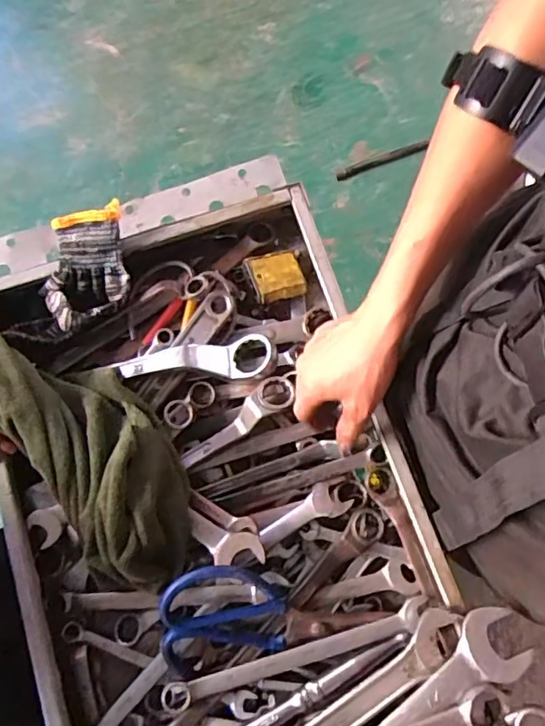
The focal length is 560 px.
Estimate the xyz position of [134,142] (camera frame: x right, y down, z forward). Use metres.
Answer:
(-0.368, -0.590, 1.526)

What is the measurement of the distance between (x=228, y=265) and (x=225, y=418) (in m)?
0.161

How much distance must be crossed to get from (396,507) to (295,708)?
0.182 m

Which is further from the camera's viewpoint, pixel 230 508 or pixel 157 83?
pixel 157 83

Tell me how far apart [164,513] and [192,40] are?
5.204 feet

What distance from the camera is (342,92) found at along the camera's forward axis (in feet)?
5.220

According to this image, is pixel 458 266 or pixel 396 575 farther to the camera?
pixel 396 575

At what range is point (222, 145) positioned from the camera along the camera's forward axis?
1.529m

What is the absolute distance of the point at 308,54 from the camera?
1613 millimetres

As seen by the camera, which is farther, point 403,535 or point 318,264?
point 318,264

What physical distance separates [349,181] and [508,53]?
118.6cm

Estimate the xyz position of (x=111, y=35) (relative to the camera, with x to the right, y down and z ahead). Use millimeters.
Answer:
(-450, -915, 1598)

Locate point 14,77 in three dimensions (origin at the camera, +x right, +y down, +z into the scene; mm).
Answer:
(-713, -789, 1583)

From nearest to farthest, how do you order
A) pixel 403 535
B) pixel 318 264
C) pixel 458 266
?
pixel 458 266 < pixel 403 535 < pixel 318 264

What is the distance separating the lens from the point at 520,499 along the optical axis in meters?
0.310

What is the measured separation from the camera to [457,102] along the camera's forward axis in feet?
1.145

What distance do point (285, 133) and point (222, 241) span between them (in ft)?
3.548

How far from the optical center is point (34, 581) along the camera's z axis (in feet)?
1.579

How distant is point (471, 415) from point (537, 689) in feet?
3.433

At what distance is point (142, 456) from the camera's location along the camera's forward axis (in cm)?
48.1

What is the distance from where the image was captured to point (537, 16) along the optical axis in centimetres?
30.9

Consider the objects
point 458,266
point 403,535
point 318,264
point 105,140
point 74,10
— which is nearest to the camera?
point 458,266

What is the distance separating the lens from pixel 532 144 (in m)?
0.316
